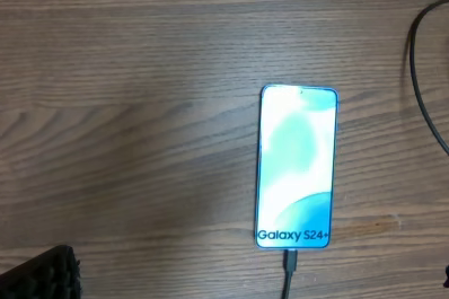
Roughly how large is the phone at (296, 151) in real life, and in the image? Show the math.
Actual size ≈ 15.7 cm
Edges: (291, 248), (300, 86)
Apparent size = √((300 - 291)² + (248 - 86)²) = 162 px
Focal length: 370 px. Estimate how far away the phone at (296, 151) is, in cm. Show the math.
Depth = focal length × actual size / apparent size = 370 × 15.7 / 162 = 35.9 cm
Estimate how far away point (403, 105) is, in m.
0.379
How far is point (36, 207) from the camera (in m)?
0.328
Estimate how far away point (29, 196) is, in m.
0.326
